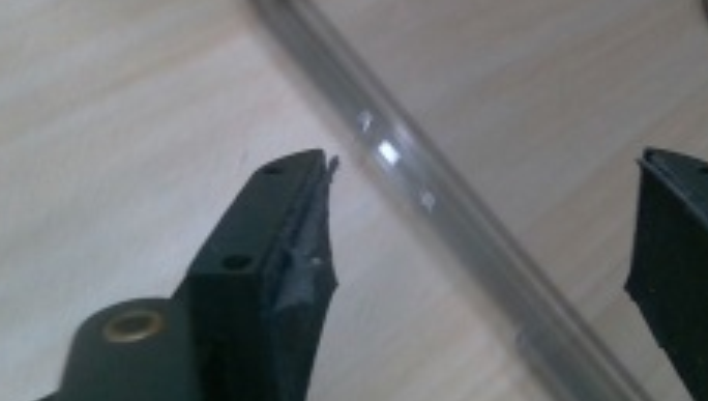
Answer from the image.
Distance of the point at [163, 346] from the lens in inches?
around 2.7 in
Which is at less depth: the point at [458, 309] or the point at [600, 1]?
the point at [458, 309]
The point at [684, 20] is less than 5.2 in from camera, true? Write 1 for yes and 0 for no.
0
